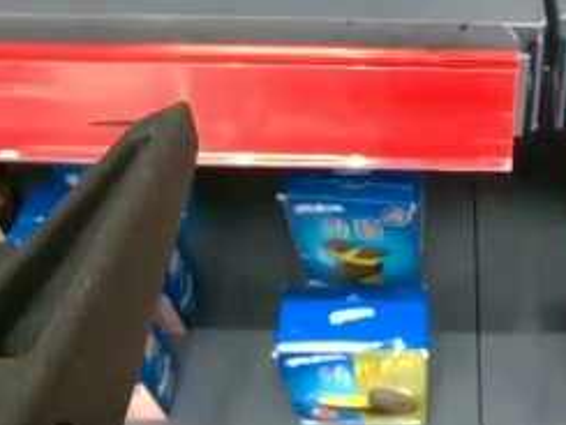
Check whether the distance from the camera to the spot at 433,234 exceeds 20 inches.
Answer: yes
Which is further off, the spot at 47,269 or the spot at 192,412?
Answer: the spot at 192,412
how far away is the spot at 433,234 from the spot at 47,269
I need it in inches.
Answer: about 23.5 inches
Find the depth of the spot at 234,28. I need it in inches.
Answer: about 9.4 inches
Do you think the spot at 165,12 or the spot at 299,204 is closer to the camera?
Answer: the spot at 165,12
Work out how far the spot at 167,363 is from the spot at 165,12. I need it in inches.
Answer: about 16.8 inches
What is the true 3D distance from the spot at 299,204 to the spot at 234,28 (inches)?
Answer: about 12.6 inches
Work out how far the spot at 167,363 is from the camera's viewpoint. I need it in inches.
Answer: about 24.8 inches
